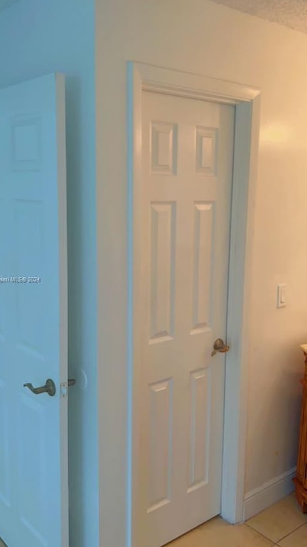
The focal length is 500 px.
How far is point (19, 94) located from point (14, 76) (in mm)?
332

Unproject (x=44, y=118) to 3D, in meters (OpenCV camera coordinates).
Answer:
(-0.37, -0.53, 1.72)

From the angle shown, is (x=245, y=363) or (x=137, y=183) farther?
(x=245, y=363)

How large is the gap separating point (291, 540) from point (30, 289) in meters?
1.70

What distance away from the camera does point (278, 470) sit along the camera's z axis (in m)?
2.65

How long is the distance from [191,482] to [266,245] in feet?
3.87

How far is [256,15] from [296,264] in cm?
116

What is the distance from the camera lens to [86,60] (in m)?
1.68

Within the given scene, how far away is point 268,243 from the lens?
2377 mm

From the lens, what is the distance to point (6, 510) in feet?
7.35

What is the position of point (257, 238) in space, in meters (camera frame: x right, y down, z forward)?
(0.48, -0.16, 2.32)

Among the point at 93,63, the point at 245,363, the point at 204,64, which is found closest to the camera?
the point at 93,63

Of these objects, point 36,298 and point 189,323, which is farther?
point 189,323

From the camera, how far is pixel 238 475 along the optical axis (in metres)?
2.42

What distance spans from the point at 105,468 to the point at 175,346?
58 centimetres

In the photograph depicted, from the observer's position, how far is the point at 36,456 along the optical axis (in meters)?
1.97

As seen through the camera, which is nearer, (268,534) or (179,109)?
(179,109)

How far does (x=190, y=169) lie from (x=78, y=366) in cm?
93

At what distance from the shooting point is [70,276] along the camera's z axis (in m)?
1.89

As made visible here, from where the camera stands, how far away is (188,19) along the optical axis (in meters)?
1.89

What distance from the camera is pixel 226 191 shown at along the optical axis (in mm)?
2257

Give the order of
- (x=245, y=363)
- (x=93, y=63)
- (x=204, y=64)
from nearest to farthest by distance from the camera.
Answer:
(x=93, y=63), (x=204, y=64), (x=245, y=363)

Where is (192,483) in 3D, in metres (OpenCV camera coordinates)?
(0.18, 1.00, 2.36)
